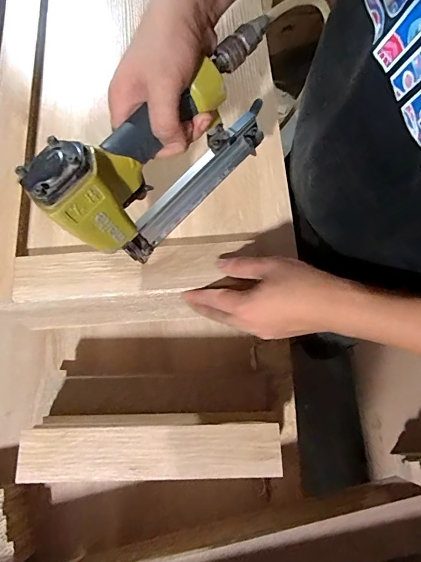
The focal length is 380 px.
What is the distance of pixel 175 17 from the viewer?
0.973 ft

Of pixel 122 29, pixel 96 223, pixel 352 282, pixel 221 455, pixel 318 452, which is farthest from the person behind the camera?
pixel 318 452

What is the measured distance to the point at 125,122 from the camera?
33.6 centimetres

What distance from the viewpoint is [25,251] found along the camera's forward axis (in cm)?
47.7

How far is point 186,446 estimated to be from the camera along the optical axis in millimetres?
422

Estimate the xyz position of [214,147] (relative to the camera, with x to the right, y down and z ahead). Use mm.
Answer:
(4, -150, 426)

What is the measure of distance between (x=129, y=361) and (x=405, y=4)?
513mm

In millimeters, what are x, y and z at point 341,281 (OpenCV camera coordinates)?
(131, 1, 374)

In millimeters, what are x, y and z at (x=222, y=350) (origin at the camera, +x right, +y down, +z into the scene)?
(18, 108, 582)

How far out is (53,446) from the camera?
422 mm

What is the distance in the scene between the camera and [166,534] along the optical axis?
496 mm

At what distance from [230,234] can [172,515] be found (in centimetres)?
40.7

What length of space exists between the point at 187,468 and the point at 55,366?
277 millimetres

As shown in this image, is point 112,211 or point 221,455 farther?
point 221,455

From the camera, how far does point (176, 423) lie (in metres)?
0.45

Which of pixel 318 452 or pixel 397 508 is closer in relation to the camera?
pixel 397 508

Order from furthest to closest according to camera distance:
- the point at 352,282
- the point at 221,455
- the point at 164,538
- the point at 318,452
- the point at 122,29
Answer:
1. the point at 318,452
2. the point at 122,29
3. the point at 164,538
4. the point at 221,455
5. the point at 352,282

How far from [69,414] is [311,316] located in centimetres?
33.7

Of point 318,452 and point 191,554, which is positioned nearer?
point 191,554

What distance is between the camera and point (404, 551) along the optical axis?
41.8 cm

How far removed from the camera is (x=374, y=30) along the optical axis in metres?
0.28

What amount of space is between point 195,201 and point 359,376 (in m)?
1.16

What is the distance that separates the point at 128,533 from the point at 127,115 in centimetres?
52.6
